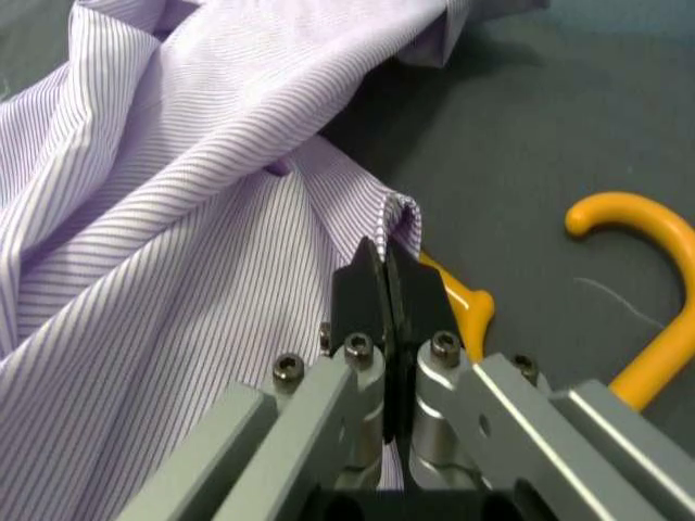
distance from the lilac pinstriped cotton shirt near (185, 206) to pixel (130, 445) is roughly 7 centimetres
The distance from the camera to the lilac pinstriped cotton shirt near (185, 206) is 13 centimetres.
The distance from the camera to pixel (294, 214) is 15 centimetres.
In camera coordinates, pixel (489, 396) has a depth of 7 centimetres.
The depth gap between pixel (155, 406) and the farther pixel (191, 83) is 6 centimetres.
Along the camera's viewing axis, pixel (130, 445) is 12 centimetres out.
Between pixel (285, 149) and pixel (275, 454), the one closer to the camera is pixel (275, 454).
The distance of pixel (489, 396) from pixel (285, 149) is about 11 centimetres.
